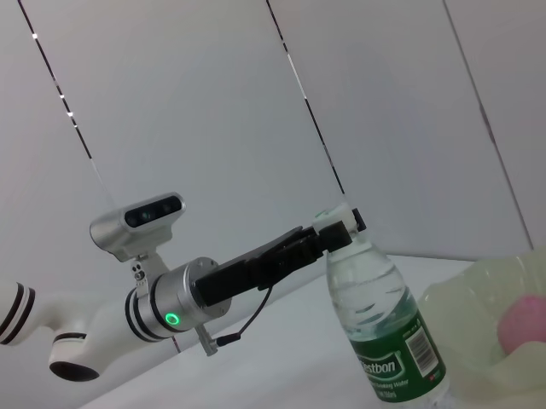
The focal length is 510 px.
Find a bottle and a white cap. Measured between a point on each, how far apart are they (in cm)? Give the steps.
Bottle: pixel (376, 308), depth ~ 38.0 cm
White cap: pixel (342, 213), depth ~ 38.6 cm
Difference in the image plane ~ 7.4 cm
Depth difference = 38.6 - 38.0 = 0.6 cm
Total distance = sqrt(difference in the image plane**2 + depth difference**2) = sqrt(7.4**2 + 0.6**2) = 7.4 cm
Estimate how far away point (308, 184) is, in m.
0.991
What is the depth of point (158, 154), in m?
0.891
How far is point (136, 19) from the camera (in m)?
0.874
